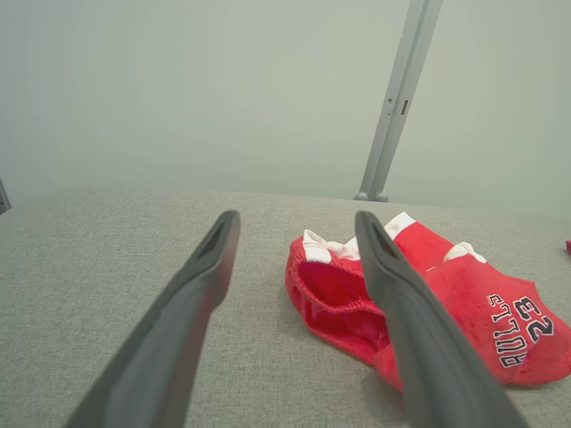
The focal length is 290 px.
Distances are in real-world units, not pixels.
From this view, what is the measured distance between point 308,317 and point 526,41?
855 mm

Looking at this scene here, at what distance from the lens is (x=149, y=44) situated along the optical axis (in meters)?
0.608

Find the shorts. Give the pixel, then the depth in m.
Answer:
(461, 308), 0.216 m

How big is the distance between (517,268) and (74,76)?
907 mm

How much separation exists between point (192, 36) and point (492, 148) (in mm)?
835

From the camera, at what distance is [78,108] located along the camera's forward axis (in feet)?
2.184

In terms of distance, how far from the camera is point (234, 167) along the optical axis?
771 mm

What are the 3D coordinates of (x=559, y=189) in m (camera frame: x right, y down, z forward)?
(0.872, -0.078, 0.882)

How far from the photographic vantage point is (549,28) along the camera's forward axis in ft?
2.097

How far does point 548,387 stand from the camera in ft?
0.793

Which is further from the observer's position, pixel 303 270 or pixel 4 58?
pixel 4 58

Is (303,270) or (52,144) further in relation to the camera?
(52,144)

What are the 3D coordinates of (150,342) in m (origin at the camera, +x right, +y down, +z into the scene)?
(-0.029, 0.027, 0.062)

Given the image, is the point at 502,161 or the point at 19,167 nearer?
the point at 19,167

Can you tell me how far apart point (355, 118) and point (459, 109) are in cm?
27.8

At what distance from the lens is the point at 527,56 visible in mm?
670

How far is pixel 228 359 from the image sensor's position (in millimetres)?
233

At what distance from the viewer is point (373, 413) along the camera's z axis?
213mm
